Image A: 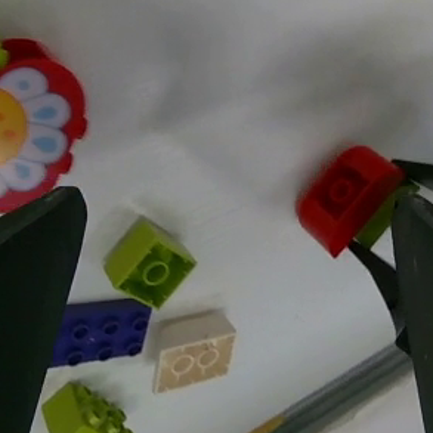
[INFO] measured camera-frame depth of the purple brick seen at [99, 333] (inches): 11.7
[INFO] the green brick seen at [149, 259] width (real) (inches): 1.5
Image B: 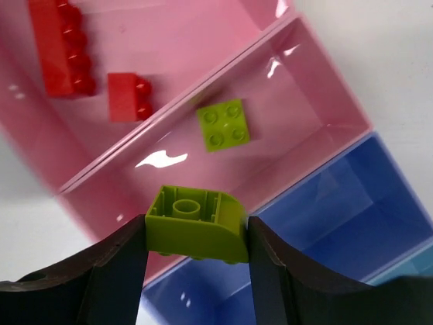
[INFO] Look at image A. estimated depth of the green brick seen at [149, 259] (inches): 11.2
